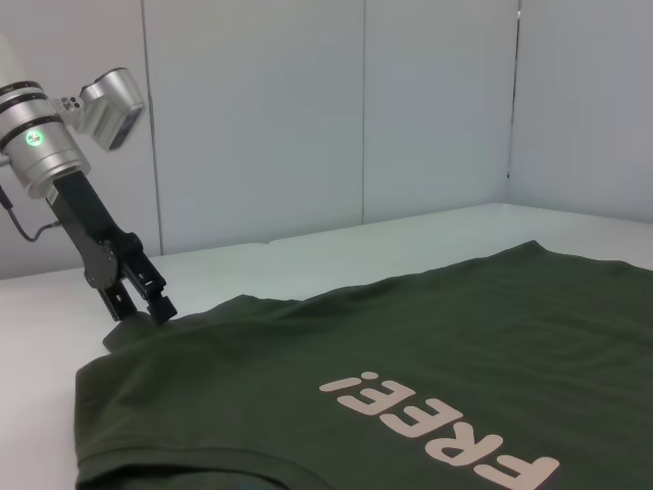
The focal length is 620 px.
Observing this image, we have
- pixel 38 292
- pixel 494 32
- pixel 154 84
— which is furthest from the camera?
pixel 494 32

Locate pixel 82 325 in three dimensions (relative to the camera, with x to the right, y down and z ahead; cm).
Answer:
(-24.7, 7.8, 61.6)

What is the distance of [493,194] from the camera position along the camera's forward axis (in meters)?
1.35

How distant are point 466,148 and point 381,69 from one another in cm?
28.0

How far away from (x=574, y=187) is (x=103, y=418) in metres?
1.06

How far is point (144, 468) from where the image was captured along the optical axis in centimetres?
36.2

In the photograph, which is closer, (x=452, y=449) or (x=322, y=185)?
(x=452, y=449)

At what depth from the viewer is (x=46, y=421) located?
431 millimetres

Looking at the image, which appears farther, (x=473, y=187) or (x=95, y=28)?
(x=473, y=187)

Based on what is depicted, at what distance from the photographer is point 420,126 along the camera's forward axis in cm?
118.5

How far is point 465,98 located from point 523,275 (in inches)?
22.70

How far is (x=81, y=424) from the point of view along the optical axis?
16.21 inches

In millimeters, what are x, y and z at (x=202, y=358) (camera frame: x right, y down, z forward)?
(-106, 92, 507)

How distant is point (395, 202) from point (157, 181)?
1.549 ft

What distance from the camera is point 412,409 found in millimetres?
432

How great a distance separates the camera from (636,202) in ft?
3.72

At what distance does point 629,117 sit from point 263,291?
2.589 feet

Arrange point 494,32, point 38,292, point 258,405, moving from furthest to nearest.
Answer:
point 494,32
point 38,292
point 258,405

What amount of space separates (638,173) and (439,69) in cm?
40.7

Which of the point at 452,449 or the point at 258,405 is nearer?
the point at 452,449

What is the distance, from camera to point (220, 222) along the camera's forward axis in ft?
3.19

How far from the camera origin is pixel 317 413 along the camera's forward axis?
428 millimetres

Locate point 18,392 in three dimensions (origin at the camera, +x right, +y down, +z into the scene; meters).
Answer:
(-0.238, 0.111, 0.473)
